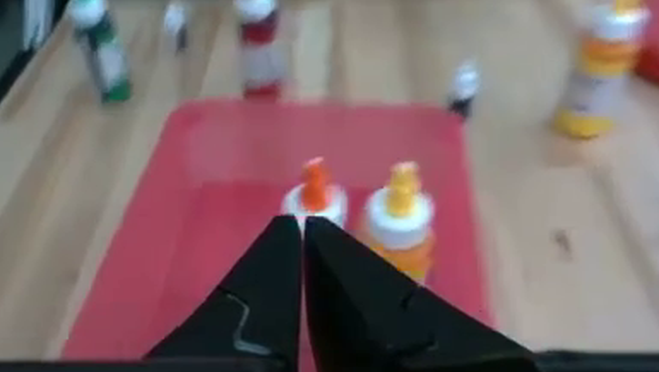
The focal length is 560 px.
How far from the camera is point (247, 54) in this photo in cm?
44.3

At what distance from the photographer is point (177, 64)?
20.34 inches

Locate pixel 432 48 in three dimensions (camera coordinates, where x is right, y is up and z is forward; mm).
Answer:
(94, 128, 527)

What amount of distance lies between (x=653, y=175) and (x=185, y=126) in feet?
1.06

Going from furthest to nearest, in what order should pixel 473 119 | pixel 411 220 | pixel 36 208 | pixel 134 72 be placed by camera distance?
pixel 134 72
pixel 473 119
pixel 36 208
pixel 411 220

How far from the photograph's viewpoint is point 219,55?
524mm

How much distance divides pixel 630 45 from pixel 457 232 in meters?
0.17

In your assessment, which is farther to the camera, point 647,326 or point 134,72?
point 134,72

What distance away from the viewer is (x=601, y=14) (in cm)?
38.7

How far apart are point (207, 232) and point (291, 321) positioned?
316mm

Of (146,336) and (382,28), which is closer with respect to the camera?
(146,336)

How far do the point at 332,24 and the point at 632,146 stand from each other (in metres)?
0.28

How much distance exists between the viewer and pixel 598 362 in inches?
1.56

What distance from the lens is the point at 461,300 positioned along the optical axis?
1.103ft

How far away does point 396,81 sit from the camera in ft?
1.61

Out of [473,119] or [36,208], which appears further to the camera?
[473,119]

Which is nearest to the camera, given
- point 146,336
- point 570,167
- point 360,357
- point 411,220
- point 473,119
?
point 360,357

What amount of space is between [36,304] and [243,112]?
18.1 centimetres

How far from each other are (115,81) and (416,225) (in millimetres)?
326

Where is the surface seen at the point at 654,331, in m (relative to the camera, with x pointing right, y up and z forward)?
(0.175, -0.078, 0.331)

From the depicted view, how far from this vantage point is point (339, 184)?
0.40m

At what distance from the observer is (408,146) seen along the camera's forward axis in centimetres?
37.2

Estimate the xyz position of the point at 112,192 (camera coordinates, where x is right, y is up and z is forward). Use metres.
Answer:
(-0.162, -0.005, 0.400)
